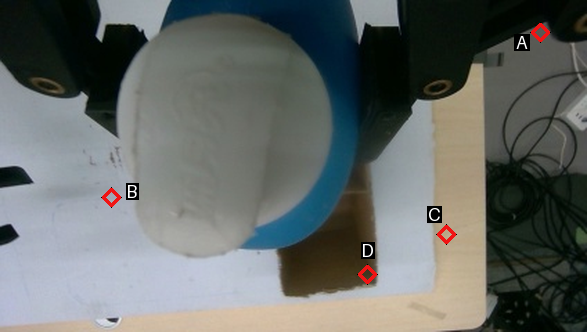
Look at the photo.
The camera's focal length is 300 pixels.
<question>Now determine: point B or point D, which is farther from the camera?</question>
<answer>point B</answer>
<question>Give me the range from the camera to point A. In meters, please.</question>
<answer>1.04 m</answer>
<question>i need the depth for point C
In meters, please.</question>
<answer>0.48 m</answer>
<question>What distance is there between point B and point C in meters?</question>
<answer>0.53 m</answer>
